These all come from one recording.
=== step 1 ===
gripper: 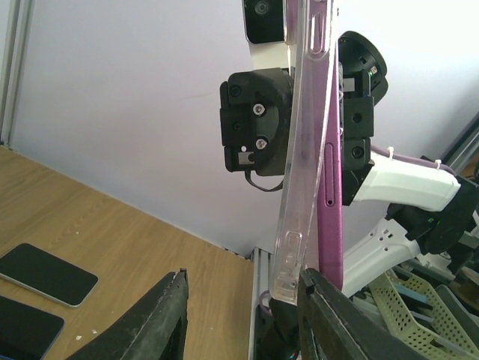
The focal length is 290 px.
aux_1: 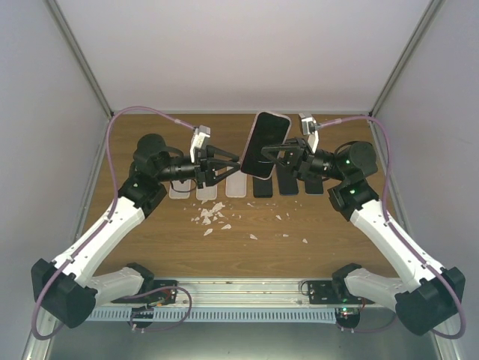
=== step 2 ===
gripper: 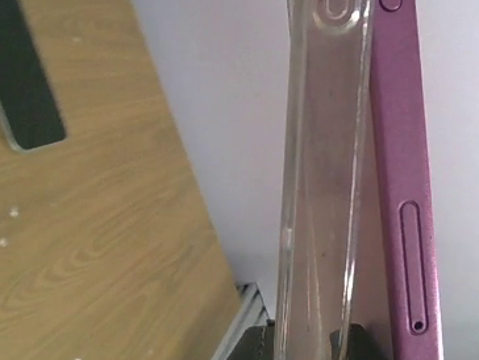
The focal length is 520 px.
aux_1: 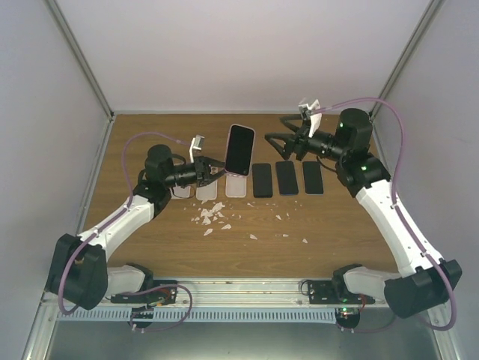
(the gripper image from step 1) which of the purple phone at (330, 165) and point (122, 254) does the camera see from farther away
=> point (122, 254)
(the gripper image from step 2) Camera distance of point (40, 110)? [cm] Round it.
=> 46
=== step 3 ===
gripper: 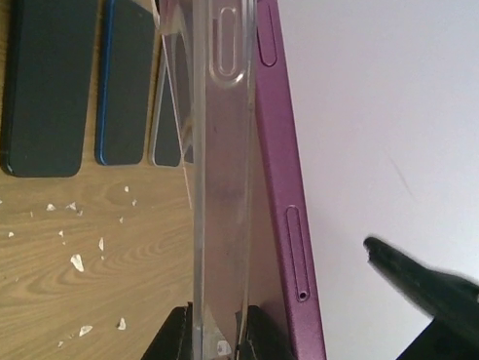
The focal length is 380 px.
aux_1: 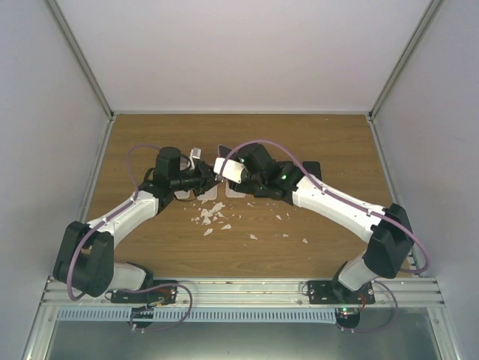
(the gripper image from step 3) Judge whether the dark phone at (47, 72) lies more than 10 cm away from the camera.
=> Yes.
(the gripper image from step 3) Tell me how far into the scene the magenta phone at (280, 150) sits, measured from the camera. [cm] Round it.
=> 9
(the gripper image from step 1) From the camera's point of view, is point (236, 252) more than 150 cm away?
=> No.
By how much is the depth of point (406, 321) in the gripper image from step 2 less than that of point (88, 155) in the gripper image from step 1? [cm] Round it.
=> 66
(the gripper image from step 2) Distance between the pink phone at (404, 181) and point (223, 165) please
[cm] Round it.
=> 68
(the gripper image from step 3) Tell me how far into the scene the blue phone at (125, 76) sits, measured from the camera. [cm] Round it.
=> 34
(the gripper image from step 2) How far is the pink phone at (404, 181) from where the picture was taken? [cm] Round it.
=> 9
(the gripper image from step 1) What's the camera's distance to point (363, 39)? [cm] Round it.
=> 26
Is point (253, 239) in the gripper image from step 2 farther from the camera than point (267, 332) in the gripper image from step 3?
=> Yes.
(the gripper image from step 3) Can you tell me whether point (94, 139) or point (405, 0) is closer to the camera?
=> point (94, 139)
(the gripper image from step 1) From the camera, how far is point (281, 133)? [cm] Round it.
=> 17
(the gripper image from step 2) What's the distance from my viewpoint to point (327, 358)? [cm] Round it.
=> 7
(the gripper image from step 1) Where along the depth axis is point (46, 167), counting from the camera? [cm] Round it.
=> 71
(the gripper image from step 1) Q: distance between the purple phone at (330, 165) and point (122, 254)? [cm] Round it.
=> 59
